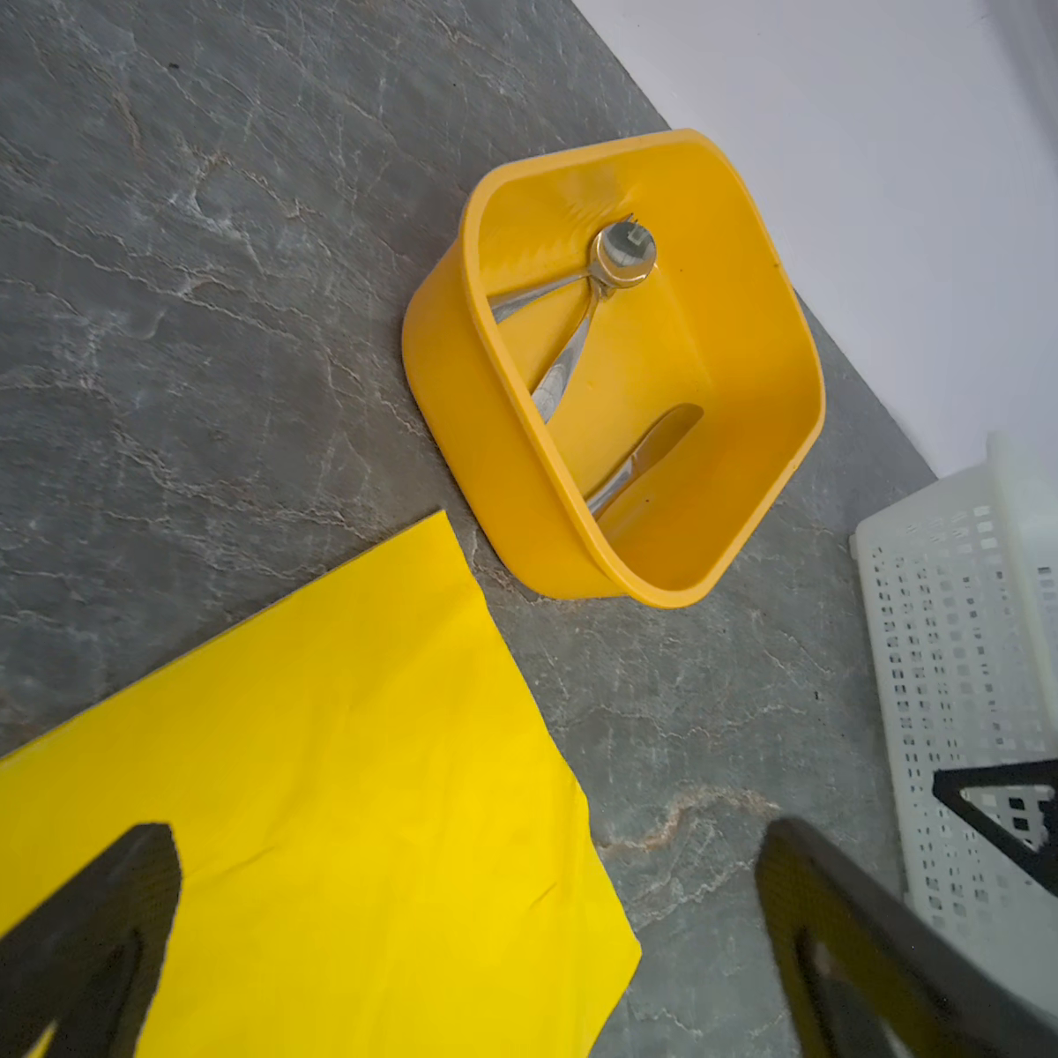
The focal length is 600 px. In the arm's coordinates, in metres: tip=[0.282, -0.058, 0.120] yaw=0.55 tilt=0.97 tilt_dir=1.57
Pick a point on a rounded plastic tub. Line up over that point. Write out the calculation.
Rounded plastic tub: at (705, 339)
Spot straight below the gripper: (230, 801)
Error right in the image ≈ 0.260 m
Error up in the image ≈ 0.234 m
Image right, in the arm's axes = (cos(yaw), sin(yaw)) = (cos(0.55), sin(0.55)) = (0.853, 0.523)
Image up, in the arm's axes = (-sin(yaw), cos(yaw)) = (-0.523, 0.853)
Move = error right × image right + error up × image up = 0.260 × (0.853, 0.523) + 0.234 × (-0.523, 0.853) = (0.099, 0.336) m
New position = tip + move = (0.282, -0.058) + (0.099, 0.336) = (0.381, 0.278) m
Length of the move = √(0.099² + 0.336²) = 0.350 m
Lined up already (within 0.02 m)? 0.350 ≥ 0.02, so no
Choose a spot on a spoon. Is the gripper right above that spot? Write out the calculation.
Spoon: at (623, 248)
Spot straight below the gripper: (230, 801)
Error right in the image ≈ 0.177 m
Error up in the image ≈ 0.255 m
Image right, in the arm's axes = (cos(yaw), sin(yaw)) = (cos(0.55), sin(0.55)) = (0.853, 0.523)
Image up, in the arm's axes = (-sin(yaw), cos(yaw)) = (-0.523, 0.853)
Move = error right × image right + error up × image up = 0.177 × (0.853, 0.523) + 0.255 × (-0.523, 0.853) = (0.018, 0.310) m
New position = tip + move = (0.282, -0.058) + (0.018, 0.310) = (0.300, 0.252) m
Length of the move = √(0.018² + 0.310²) = 0.311 m
Lined up (within 0.02 m)? 0.311 ≥ 0.02, so no
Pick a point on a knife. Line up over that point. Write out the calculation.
Knife: at (682, 416)
Spot straight below the gripper: (230, 801)
Error right in the image ≈ 0.246 m
Error up in the image ≈ 0.186 m
Image right, in the arm's axes = (cos(yaw), sin(yaw)) = (cos(0.55), sin(0.55)) = (0.853, 0.523)
Image up, in the arm's axes = (-sin(yaw), cos(yaw)) = (-0.523, 0.853)
Move = error right × image right + error up × image up = 0.246 × (0.853, 0.523) + 0.186 × (-0.523, 0.853) = (0.113, 0.287) m
New position = tip + move = (0.282, -0.058) + (0.113, 0.287) = (0.395, 0.229) m
Length of the move = √(0.113² + 0.287²) = 0.308 m
Lined up already (within 0.02 m)? 0.308 ≥ 0.02, so no
